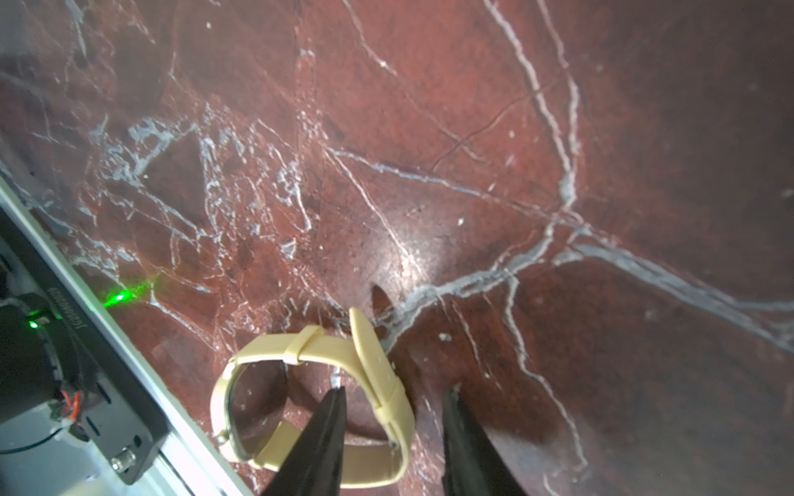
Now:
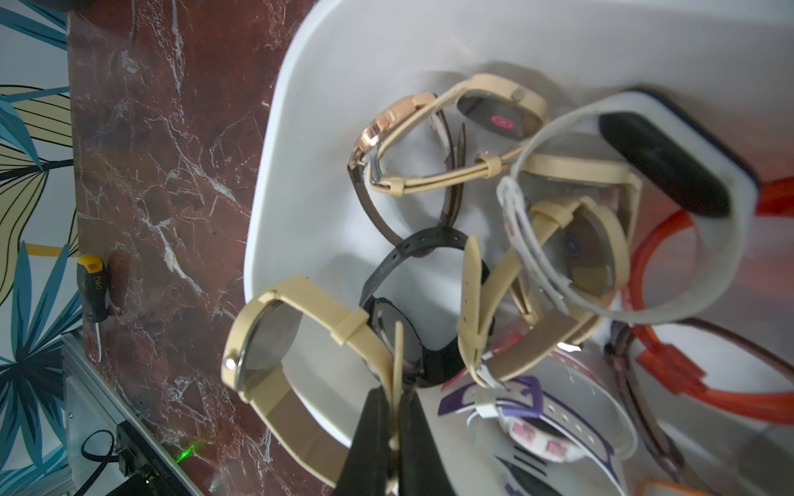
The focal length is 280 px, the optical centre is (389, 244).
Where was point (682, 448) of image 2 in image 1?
out of view
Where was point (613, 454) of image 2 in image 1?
out of view
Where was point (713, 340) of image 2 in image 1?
out of view
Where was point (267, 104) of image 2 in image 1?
out of view
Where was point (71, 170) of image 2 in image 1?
out of view
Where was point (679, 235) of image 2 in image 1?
out of view
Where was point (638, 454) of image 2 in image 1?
out of view
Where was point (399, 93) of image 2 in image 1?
out of view
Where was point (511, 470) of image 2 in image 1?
out of view
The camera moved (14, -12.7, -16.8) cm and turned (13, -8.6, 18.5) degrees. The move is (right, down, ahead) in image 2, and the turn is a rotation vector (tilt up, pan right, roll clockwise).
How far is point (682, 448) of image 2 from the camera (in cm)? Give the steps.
Match in image 1: out of view, so can't triangulate
Depth ≈ 11.9 cm
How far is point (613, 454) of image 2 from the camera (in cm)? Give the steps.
Match in image 1: out of view, so can't triangulate
Depth ≈ 10.9 cm
